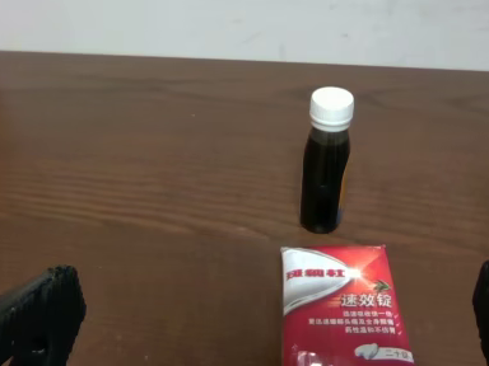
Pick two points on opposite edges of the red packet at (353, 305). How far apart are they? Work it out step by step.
True size: about 6.4 cm
Edge pixels: (284, 307), (396, 305)
Size in pixels = sqrt((396 - 284)^2 + (307 - 305)^2) = 112 px
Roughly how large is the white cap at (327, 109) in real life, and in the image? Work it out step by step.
True size: about 2.9 cm
Edge pixels: (310, 109), (353, 109)
Size in pixels = 353 - 310 = 43 px
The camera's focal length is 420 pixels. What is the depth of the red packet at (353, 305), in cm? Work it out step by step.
Depth = focal length * true size / size in pixels = 420 * 6.4 / 112 = 24.0 cm
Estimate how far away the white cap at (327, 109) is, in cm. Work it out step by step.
Depth = focal length * true size / size in pixels = 420 * 2.9 / 43 = 28.3 cm
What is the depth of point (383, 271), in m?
0.254
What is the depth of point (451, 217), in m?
0.344
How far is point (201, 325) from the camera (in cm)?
26.6
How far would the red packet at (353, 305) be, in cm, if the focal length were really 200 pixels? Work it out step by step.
Depth = focal length * true size / size in pixels = 200 * 6.4 / 112 = 11.4 cm
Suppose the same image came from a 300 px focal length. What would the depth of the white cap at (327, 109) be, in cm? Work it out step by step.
Depth = focal length * true size / size in pixels = 300 * 2.9 / 43 = 20.2 cm
